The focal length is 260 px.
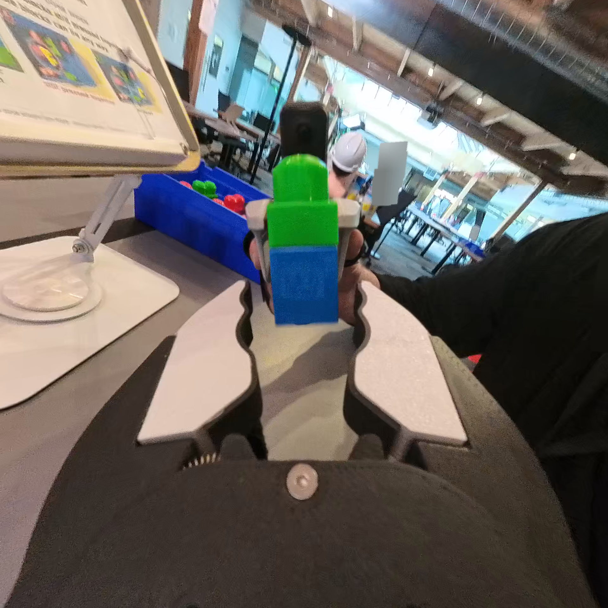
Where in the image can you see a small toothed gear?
(200, 459)

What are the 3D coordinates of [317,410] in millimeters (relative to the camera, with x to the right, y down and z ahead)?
(16, 126, 303)

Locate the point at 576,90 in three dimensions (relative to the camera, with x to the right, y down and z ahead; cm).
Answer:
(307.2, -240.2, 287.2)

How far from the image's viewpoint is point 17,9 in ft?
0.532

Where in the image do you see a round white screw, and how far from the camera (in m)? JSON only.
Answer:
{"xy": [302, 481], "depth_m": 0.051}

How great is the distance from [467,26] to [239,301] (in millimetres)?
4646

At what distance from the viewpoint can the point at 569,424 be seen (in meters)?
0.243

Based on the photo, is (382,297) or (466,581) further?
(382,297)

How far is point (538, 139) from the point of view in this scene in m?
4.845

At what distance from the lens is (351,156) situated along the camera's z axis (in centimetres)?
152.8

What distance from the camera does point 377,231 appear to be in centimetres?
211.6

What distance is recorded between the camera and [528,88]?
304.4cm

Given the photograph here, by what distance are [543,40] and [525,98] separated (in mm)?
704

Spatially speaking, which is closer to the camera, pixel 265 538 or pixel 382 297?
pixel 265 538

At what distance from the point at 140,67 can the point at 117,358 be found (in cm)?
28.0

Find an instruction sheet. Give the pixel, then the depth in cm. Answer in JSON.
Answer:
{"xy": [75, 66], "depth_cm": 19.2}

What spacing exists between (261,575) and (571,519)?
32.0 centimetres

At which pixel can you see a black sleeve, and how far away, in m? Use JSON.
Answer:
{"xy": [513, 322], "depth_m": 0.348}

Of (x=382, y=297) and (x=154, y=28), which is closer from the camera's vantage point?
(x=382, y=297)

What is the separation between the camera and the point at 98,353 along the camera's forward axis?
0.798ft

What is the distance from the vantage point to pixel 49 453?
17.6cm
